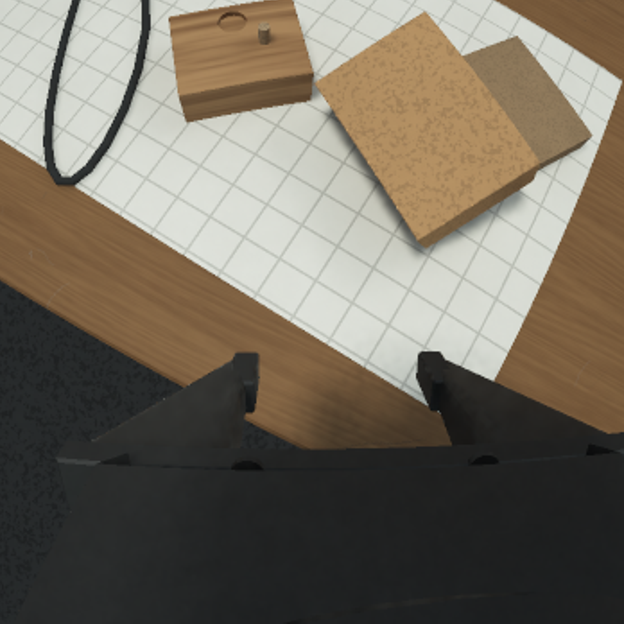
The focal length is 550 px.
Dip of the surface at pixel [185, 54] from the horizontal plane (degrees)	0 deg
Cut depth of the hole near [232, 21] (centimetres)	0.4 centimeters
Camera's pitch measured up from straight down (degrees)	11 deg
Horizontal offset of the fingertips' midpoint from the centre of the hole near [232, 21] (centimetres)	22.7 centimeters
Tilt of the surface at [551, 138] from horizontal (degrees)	0 deg
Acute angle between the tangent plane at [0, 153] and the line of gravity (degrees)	89 deg
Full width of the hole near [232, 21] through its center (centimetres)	1.8 centimeters
